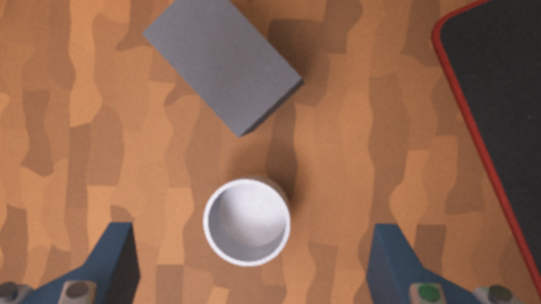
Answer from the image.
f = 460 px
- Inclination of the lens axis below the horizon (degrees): 82°
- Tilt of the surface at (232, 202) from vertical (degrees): 90°
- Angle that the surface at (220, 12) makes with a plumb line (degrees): 90°
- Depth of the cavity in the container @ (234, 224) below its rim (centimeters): 2cm
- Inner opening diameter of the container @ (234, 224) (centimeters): 3cm
